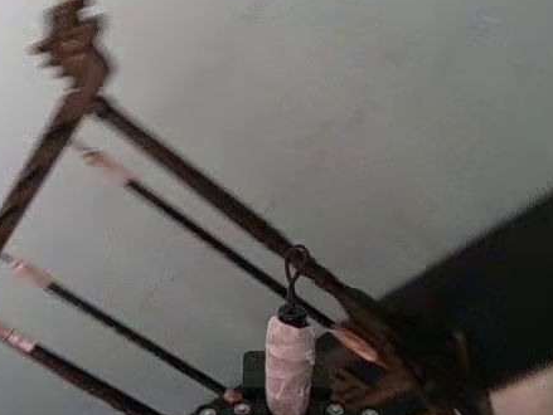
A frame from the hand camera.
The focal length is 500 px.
(1) Could you check if pixel (85, 150) is closer to the camera than 60cm?
Solution: yes
(2) If you measured from the camera, would pixel (509, 374) or pixel (253, 149) be closer?
Solution: pixel (509, 374)
(3) What is the distance between the camera and pixel (219, 278), in centimeters?
Solution: around 55.5cm
(4) What depth would a depth sensor at the camera report for pixel (173, 298), in centimeters?
Solution: around 58.7cm
(5) How far does the camera sit from pixel (441, 132), in centimeters?
Solution: around 41.5cm
